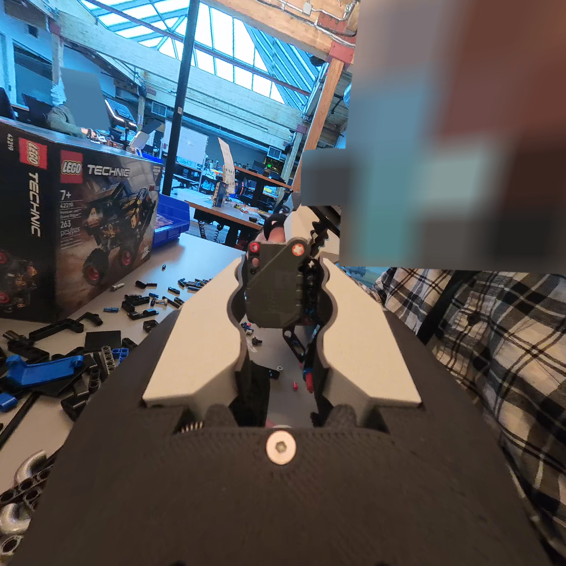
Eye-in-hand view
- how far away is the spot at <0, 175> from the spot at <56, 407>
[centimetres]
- 20.5 cm
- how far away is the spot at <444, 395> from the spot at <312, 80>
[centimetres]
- 649.1 cm
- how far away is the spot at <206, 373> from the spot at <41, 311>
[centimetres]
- 30.6 cm
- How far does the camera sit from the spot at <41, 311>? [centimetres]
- 25.8 cm
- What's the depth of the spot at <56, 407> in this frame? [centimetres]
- 19.2 cm
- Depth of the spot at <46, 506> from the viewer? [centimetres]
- 4.5 cm
